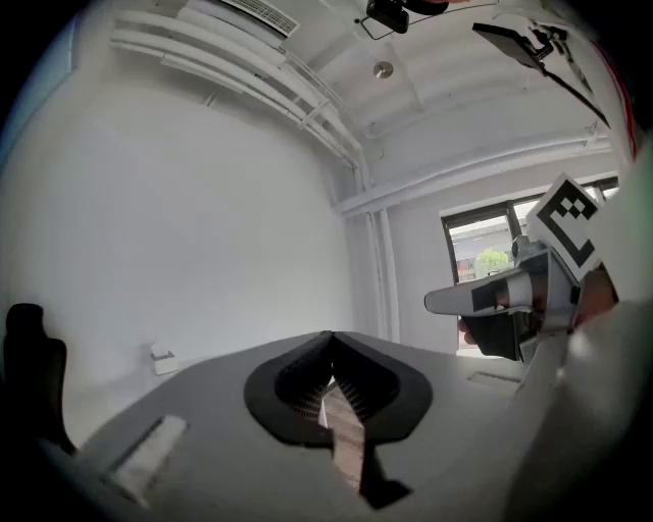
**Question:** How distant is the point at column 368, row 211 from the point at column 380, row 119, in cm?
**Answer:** About 152.0 centimeters apart.

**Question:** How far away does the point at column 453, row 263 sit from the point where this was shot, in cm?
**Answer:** Close to 147.0 centimeters.

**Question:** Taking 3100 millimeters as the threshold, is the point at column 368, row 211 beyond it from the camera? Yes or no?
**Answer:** No

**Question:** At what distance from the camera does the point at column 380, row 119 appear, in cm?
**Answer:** The camera is 175.7 centimeters from the point at column 380, row 119.

